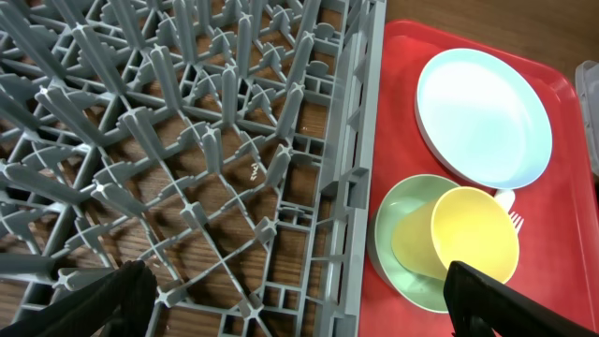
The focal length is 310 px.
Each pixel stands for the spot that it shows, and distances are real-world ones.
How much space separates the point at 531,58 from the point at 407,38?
7.96 inches

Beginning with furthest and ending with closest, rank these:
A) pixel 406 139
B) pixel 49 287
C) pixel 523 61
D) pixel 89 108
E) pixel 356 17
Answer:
1. pixel 523 61
2. pixel 406 139
3. pixel 356 17
4. pixel 89 108
5. pixel 49 287

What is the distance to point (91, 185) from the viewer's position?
0.819ft

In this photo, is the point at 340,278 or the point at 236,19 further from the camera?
the point at 236,19

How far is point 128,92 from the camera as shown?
0.279 m

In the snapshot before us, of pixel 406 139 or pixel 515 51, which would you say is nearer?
pixel 406 139

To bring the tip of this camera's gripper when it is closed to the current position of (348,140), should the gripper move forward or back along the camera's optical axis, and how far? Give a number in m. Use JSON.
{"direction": "forward", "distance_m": 0.162}

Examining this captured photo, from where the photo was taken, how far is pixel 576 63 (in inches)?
18.12

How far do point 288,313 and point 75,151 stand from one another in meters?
0.225

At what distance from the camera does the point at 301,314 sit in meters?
0.259

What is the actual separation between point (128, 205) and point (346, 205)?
0.530 ft

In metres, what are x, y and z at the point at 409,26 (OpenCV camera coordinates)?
(0.142, -0.186, 0.391)

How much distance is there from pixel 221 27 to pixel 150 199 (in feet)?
0.661

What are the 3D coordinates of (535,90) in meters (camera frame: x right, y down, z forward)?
(0.329, -0.111, 0.420)

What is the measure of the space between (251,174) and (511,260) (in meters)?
0.228

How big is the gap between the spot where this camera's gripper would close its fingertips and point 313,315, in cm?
19.5

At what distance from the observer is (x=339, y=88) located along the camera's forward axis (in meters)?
0.315

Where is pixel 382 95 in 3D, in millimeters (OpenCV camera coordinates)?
(97, -88, 360)

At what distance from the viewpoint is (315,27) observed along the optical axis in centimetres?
34.3

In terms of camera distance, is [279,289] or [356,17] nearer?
[279,289]

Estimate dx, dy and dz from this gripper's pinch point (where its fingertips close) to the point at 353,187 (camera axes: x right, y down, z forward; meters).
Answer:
(0.042, -0.020, 0.141)

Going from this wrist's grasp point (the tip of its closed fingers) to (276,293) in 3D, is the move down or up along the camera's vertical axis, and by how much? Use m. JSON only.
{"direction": "down", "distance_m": 0.073}

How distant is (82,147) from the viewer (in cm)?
25.5

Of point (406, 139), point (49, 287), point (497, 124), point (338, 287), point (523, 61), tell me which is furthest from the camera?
point (523, 61)

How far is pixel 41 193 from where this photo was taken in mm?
209

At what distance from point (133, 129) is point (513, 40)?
20.37 inches

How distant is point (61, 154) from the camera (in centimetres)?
24.4
